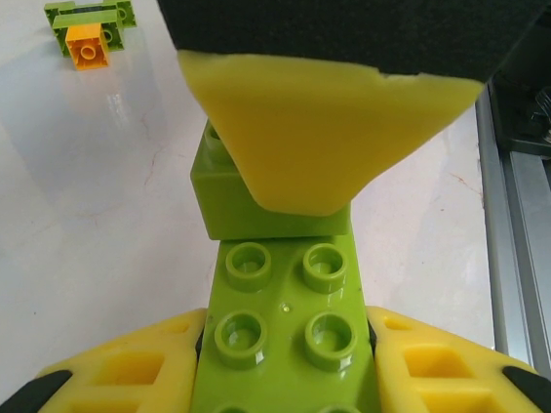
from the fingertips, is the long lime green lego brick at pixel (287, 354) under 0.01 m away
=> no
